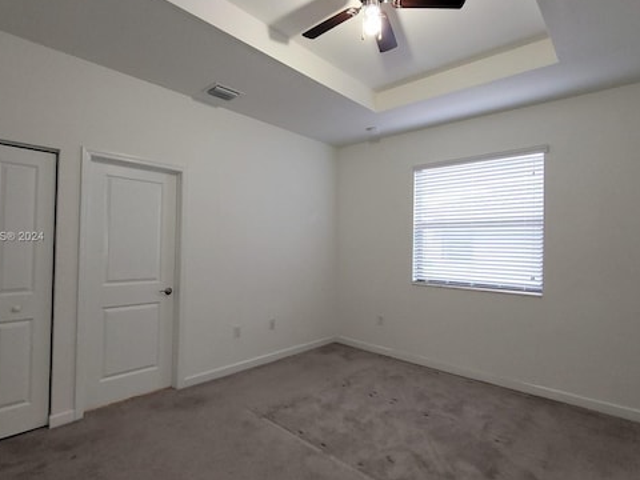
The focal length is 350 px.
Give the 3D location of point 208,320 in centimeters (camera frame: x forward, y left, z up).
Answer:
(355, 116, -83)

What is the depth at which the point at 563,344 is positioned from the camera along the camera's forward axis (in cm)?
338

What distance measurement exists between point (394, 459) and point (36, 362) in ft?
8.65

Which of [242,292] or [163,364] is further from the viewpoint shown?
[242,292]

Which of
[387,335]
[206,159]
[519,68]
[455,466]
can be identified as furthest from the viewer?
[387,335]

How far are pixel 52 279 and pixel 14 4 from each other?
6.00ft

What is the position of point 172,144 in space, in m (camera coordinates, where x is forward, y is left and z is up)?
(3.24, 1.41, 0.91)

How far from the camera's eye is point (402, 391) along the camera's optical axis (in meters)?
3.45

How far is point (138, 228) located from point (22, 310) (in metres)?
1.05

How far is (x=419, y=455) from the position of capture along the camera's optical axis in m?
2.40

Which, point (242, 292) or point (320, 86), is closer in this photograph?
point (320, 86)

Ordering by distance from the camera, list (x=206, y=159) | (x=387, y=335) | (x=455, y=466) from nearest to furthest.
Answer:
1. (x=455, y=466)
2. (x=206, y=159)
3. (x=387, y=335)

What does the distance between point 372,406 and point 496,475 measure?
3.53 ft

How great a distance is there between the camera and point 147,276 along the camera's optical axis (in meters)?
3.16

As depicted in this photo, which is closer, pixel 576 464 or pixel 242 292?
pixel 576 464

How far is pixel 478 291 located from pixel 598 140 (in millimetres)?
1742

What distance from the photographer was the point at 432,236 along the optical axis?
4277 mm

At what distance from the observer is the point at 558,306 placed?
3.41 meters

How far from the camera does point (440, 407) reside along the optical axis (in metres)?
3.14

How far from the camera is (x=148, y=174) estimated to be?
316 centimetres

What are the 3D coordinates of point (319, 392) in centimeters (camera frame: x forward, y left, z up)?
(333, 2, -145)

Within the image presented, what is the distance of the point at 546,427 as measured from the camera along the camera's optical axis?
2867 millimetres

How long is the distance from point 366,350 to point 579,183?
9.83ft
